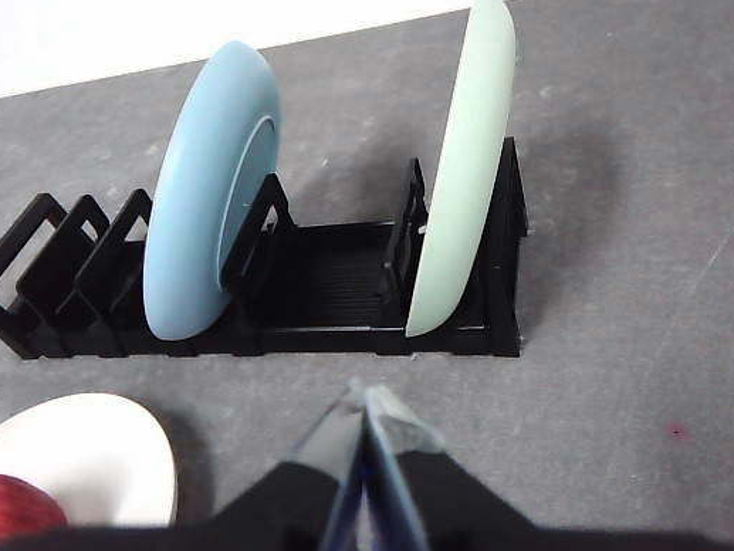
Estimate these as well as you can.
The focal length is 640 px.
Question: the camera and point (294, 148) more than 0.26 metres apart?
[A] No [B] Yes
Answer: B

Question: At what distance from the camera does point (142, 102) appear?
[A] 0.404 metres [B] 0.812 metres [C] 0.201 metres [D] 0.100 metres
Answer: B

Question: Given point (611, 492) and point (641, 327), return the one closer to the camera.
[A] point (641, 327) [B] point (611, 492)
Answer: B

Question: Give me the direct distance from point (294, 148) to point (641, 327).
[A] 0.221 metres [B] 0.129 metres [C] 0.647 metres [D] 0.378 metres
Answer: D

